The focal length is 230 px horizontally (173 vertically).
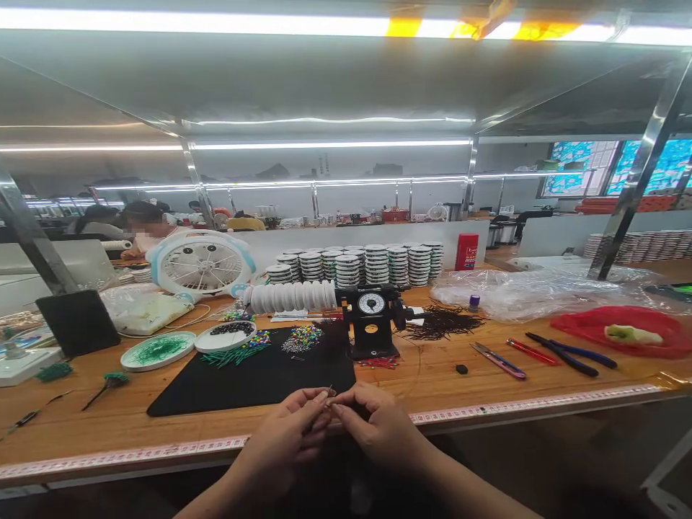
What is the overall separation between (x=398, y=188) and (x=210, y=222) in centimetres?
308.5

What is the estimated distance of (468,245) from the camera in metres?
0.811

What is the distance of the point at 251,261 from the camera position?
75.9 centimetres

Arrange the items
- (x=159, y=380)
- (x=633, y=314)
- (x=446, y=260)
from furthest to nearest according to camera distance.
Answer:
1. (x=446, y=260)
2. (x=633, y=314)
3. (x=159, y=380)

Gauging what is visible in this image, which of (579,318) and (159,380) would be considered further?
(579,318)

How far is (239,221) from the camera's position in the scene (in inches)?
92.27

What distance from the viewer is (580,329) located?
0.468 meters

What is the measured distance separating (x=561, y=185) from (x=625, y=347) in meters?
6.106

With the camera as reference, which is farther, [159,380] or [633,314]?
[633,314]

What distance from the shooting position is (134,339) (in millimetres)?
542

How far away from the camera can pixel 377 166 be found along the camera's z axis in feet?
9.308

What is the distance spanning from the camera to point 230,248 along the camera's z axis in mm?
713

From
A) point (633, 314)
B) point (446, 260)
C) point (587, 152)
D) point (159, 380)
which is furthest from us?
point (587, 152)

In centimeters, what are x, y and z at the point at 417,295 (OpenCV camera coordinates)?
(22.4, 14.7, 69.7)

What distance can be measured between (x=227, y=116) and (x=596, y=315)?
122.8 centimetres

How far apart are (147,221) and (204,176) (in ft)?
8.100

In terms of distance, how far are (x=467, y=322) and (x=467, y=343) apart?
0.094 m

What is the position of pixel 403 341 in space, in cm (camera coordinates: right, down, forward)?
(12.0, 22.6, 47.1)

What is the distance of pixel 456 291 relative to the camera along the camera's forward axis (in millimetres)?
630

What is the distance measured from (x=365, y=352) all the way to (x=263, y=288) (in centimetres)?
28.8

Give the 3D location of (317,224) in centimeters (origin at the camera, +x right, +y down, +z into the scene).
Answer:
(-37.3, -61.9, 303.6)

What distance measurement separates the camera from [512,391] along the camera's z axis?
1.091 ft

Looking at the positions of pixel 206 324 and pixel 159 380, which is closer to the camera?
pixel 159 380
